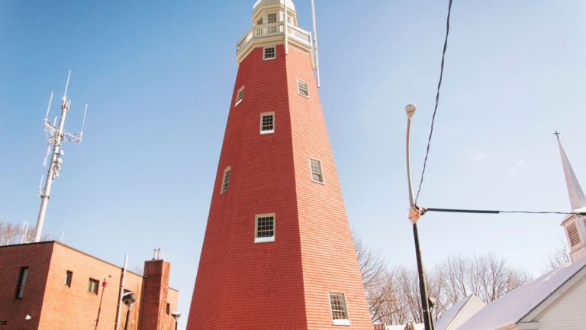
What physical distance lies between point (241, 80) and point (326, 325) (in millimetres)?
15391

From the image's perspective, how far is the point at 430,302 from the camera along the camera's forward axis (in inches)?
386

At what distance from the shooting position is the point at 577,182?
969 inches

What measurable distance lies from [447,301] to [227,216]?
45.4 meters

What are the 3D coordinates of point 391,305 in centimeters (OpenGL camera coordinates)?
(1183, -1690, -4669)

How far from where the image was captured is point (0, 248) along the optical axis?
75.0ft

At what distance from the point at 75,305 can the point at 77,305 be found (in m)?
0.25

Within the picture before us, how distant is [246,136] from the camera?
20438 millimetres

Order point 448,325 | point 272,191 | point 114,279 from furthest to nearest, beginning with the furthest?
point 448,325 > point 114,279 > point 272,191

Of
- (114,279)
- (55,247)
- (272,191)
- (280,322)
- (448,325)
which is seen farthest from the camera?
(448,325)

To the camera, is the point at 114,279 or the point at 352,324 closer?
the point at 352,324

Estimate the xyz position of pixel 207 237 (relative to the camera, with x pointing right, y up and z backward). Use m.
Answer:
(-4.38, -3.68, -19.73)

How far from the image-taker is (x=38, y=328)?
2012 cm

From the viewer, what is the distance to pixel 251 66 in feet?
77.1

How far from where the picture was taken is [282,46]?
79.5ft

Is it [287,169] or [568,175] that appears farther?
[568,175]

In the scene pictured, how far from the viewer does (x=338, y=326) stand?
52.3ft

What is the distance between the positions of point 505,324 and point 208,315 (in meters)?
14.1

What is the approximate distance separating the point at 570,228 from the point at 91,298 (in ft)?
98.7

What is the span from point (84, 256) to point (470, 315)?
30878 millimetres

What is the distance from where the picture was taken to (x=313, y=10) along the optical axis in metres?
26.6

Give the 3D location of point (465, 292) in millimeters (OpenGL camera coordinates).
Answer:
(23349, -17343, -52500)

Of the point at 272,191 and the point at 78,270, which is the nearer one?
the point at 272,191
